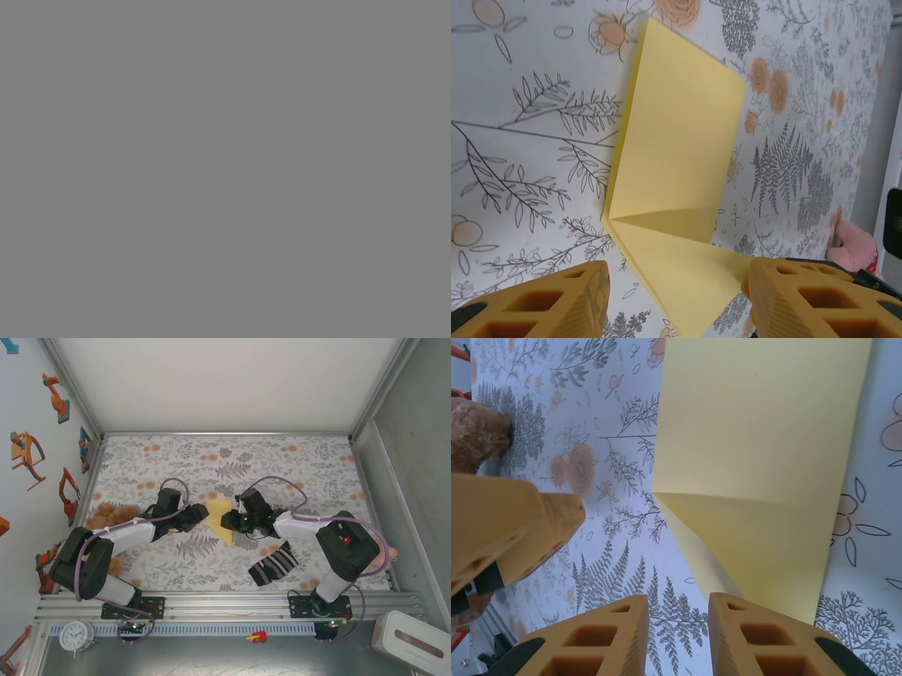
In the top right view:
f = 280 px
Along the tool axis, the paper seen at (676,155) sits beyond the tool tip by 8.2 cm.
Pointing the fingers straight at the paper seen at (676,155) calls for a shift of 0.1 cm to the left and 0.9 cm up.
